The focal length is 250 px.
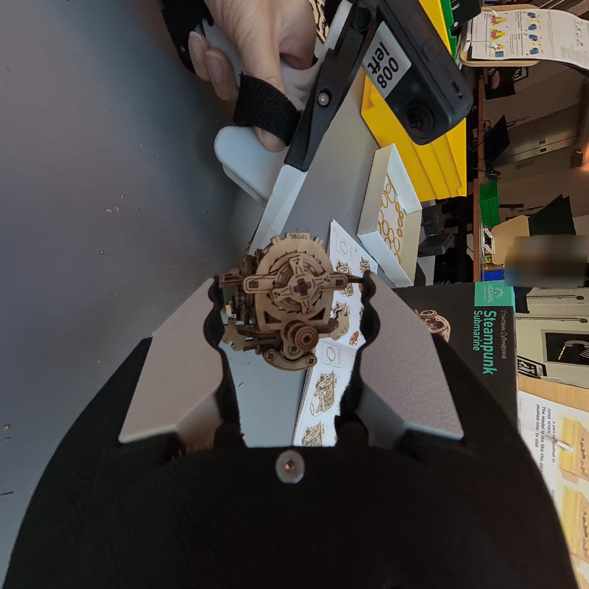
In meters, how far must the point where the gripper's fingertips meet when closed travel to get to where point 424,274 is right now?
0.579

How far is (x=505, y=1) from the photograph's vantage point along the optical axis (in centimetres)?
277.0

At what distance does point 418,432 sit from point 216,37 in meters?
0.222

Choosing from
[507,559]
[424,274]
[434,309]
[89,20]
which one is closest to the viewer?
[507,559]

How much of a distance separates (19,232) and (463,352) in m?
0.419

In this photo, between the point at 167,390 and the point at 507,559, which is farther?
the point at 167,390

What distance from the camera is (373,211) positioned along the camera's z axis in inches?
14.57

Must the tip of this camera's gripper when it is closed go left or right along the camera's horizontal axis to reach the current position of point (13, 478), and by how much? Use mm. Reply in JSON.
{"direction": "left", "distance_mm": 130}

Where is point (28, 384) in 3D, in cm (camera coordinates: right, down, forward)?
(-13.0, 4.4, 12.1)

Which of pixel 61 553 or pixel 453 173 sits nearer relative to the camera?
pixel 61 553

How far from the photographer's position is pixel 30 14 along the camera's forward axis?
12.7 centimetres

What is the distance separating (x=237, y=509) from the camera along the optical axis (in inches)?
1.75

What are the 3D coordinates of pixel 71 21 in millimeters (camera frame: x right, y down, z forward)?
(-126, -154, 139)

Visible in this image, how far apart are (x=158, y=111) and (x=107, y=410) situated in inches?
7.70

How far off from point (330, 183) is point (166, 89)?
8.12 inches

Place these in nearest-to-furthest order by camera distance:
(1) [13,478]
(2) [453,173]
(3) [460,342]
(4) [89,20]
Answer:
(1) [13,478] < (4) [89,20] < (3) [460,342] < (2) [453,173]

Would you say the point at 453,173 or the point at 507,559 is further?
the point at 453,173

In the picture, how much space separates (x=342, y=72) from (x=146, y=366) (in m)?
0.165

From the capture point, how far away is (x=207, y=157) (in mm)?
198

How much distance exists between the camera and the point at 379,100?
368 mm

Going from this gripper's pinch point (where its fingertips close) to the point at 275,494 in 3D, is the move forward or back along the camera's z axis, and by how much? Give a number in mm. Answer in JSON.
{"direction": "back", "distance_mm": 107}

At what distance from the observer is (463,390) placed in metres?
0.069

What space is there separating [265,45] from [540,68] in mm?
7651

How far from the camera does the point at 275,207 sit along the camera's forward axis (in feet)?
0.519

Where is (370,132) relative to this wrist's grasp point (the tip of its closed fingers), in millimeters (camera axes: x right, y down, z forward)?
(133, -266, 274)

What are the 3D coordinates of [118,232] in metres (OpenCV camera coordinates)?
(-0.108, -0.038, 0.151)

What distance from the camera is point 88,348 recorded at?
0.138m
